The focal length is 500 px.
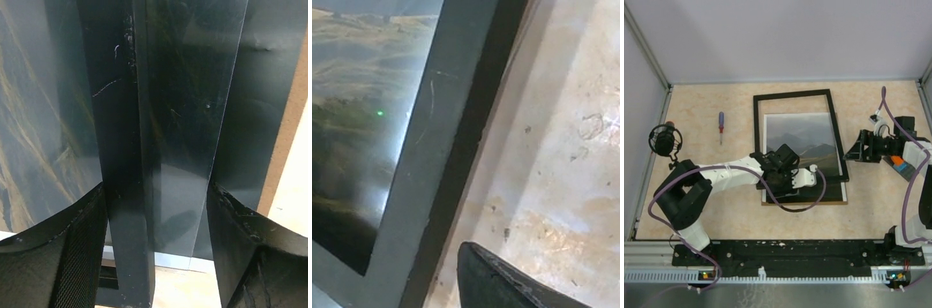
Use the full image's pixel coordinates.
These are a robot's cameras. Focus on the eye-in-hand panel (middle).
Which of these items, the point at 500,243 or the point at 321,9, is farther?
the point at 321,9

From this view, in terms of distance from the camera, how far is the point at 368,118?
23.0 cm

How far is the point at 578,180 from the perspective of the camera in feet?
0.616

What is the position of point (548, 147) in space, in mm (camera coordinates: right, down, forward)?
(28, -2, 192)

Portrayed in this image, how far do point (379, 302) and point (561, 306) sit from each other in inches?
5.15

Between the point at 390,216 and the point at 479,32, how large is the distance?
8.0 cm

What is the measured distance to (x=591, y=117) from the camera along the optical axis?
0.604ft

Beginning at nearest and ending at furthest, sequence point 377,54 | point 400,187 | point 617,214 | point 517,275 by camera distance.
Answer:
point 517,275
point 617,214
point 400,187
point 377,54

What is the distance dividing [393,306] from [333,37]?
0.129 metres

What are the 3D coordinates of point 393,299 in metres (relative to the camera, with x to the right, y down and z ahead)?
(-0.031, 0.062, 0.209)

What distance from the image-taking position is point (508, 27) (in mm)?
185

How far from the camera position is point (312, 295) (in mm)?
261

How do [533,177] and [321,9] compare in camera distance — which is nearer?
[533,177]

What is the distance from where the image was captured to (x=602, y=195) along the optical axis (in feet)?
0.605

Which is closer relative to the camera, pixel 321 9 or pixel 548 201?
pixel 548 201

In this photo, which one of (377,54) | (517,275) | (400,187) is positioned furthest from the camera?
(377,54)

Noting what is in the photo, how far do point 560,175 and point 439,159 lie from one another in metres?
0.043

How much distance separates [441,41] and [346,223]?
0.333ft

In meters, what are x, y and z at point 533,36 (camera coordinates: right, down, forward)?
(0.023, -0.042, 0.191)

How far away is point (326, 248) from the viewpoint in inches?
9.01

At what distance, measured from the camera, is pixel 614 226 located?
0.183 metres

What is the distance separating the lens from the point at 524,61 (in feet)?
0.635
